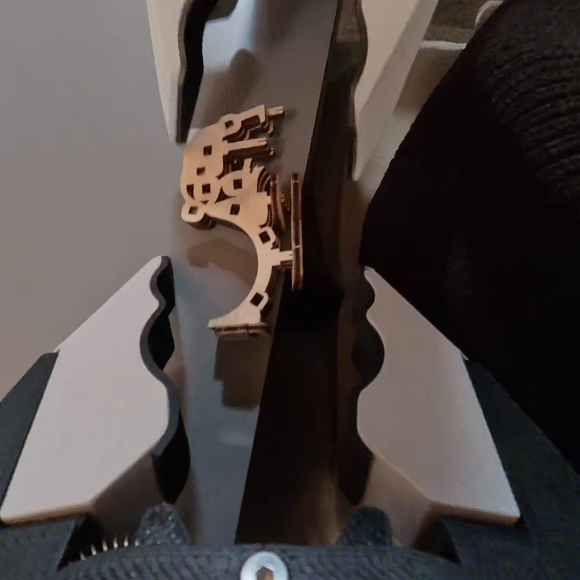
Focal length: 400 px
Estimate depth: pixel (23, 31). Use cm. Leave out the unit.
Answer: 18.2
how far pixel (23, 31) from pixel (303, 403)
Use cm. Leave out the unit.
Answer: 20.6
distance camera pixel (292, 51)
Use cm. Leave out the unit.
Answer: 17.9
Check whether pixel (447, 106) lies at a greater depth than pixel (534, 112). True or false?
Answer: true
How long would a straight line from pixel (292, 51) to pixel (447, 106) be? Use cm. Leave out the unit.
Answer: 7.2
